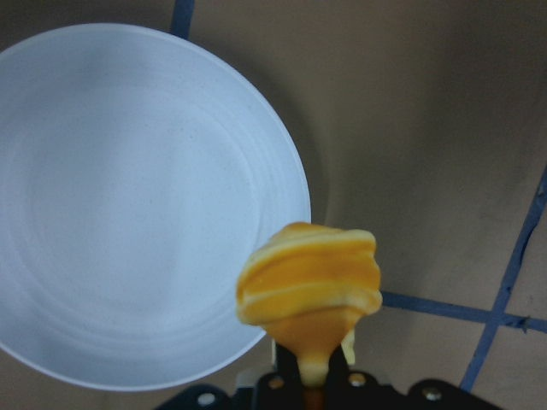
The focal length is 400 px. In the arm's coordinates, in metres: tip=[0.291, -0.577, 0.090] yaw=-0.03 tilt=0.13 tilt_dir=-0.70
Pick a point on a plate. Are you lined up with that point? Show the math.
Plate: pixel (150, 168)
Going straight down, the gripper lands at: (279, 268)
Gap right in the picture ≈ -0.074 m
Gap up in the picture ≈ 0.066 m
Picture right, in the arm's axes = (cos(yaw), sin(yaw)) = (cos(-0.03), sin(-0.03)) = (1.000, -0.030)
Picture up, in the arm's axes = (-sin(yaw), cos(yaw)) = (0.030, 1.000)
Move = gap right × picture right + gap up × picture up = -0.074 × (1.000, -0.030) + 0.066 × (0.030, 1.000) = (-0.072, 0.068) m
New position = tip + move = (0.291, -0.577) + (-0.072, 0.068) = (0.219, -0.509) m
Distance to move = √((-0.072)² + 0.068²) = 0.099 m
Lined up (within 0.02 m)? 0.099 ≥ 0.02, so no
